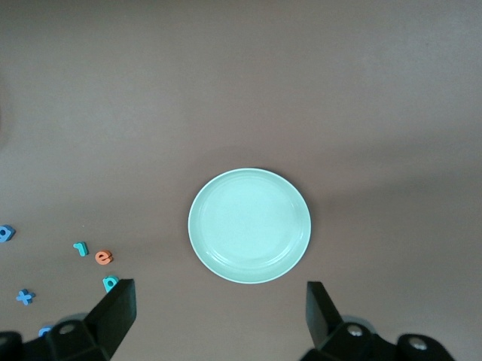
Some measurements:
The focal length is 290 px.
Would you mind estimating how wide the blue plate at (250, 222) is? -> Around 19.7 cm, I'd say.
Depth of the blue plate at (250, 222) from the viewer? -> It's about 48.9 cm away.
